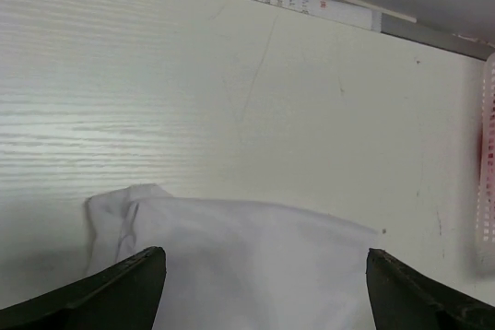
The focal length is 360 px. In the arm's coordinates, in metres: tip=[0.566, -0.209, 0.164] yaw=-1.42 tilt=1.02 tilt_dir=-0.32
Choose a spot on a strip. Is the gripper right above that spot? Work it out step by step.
Strip: at (312, 7)
Spot straight below the gripper: (155, 234)
Error right in the picture ≈ 0.144 m
Error up in the picture ≈ 0.208 m
Picture right, in the arm's axes = (cos(yaw), sin(yaw)) = (cos(-1.42), sin(-1.42)) = (0.150, -0.989)
Picture up, in the arm's axes = (-sin(yaw), cos(yaw)) = (0.989, 0.150)
Move = error right × picture right + error up × picture up = 0.144 × (0.150, -0.989) + 0.208 × (0.989, 0.150) = (0.227, -0.111) m
Goal = tip + move = (0.566, -0.209) + (0.227, -0.111) = (0.793, -0.320) m
Length of the move = √(0.227² + (-0.111)²) = 0.253 m
Lined up (within 0.02 m)? 0.253 ≥ 0.02, so no
